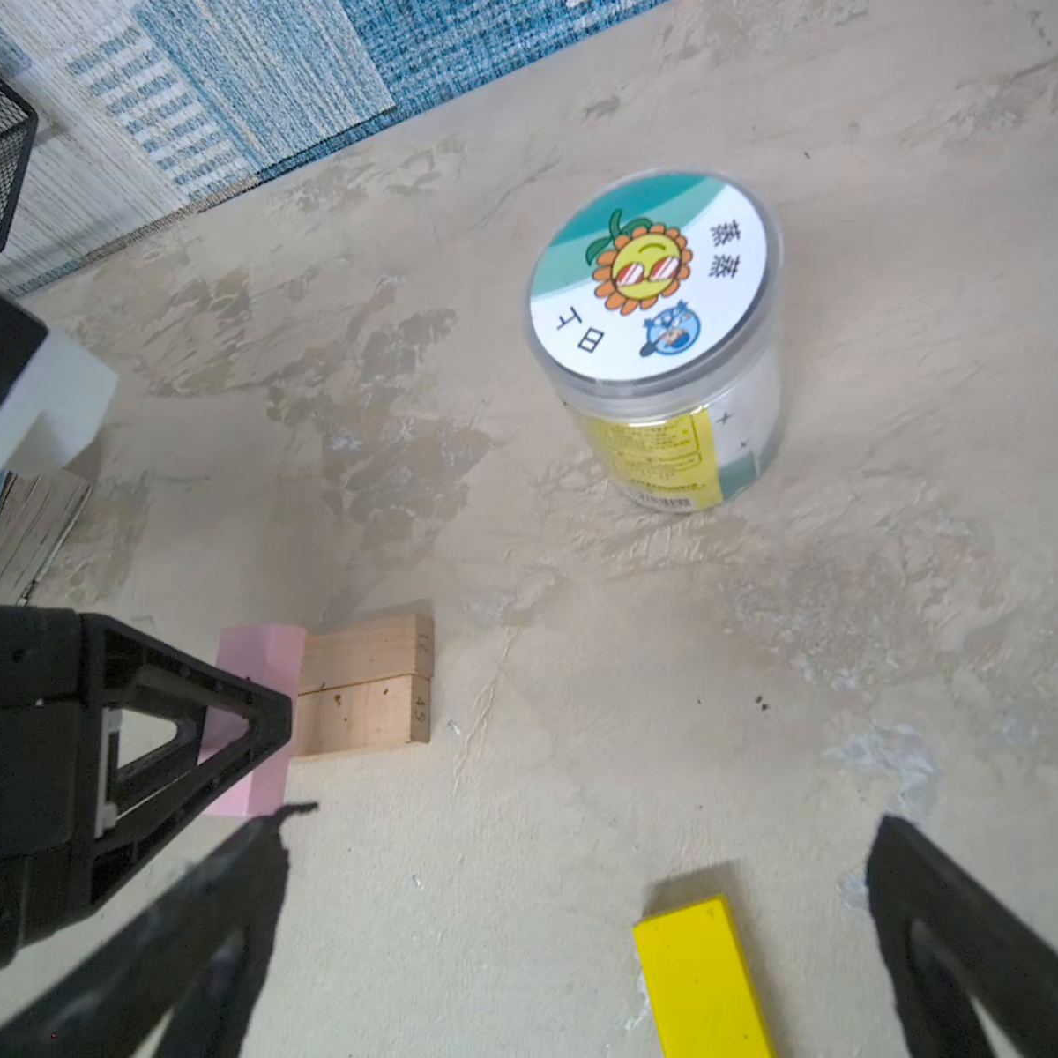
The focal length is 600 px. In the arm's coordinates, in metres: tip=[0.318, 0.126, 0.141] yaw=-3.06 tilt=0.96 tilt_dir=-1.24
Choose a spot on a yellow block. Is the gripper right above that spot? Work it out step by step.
Yellow block: at (707, 1016)
Spot straight below the gripper: (699, 845)
Offset right in the picture ≈ 0.001 m
Offset up in the picture ≈ -0.040 m
Picture right, in the arm's axes = (cos(yaw), sin(yaw)) = (cos(-3.06), sin(-3.06)) = (-0.997, -0.082)
Picture up, in the arm's axes = (-sin(yaw), cos(yaw)) = (0.082, -0.997)
Move = offset right × picture right + offset up × picture up = 0.001 × (-0.997, -0.082) + (-0.040) × (0.082, -0.997) = (-0.004, 0.040) m
New position = tip + move = (0.318, 0.126) + (-0.004, 0.040) = (0.314, 0.166) m
Length of the move = √((-0.004)² + 0.040²) = 0.040 m
Lined up (within 0.02 m)? 0.040 ≥ 0.02, so no
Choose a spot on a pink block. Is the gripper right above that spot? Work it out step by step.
Pink block: at (266, 651)
Spot straight below the gripper: (699, 845)
Offset right in the picture ≈ -0.139 m
Offset up in the picture ≈ 0.059 m
Picture right, in the arm's axes = (cos(yaw), sin(yaw)) = (cos(-3.06), sin(-3.06)) = (-0.997, -0.082)
Picture up, in the arm's axes = (-sin(yaw), cos(yaw)) = (0.082, -0.997)
Move = offset right × picture right + offset up × picture up = -0.139 × (-0.997, -0.082) + 0.059 × (0.082, -0.997) = (0.143, -0.047) m
New position = tip + move = (0.318, 0.126) + (0.143, -0.047) = (0.461, 0.079) m
Length of the move = √(0.143² + (-0.047)²) = 0.151 m
Lined up (within 0.02 m)? 0.151 ≥ 0.02, so no
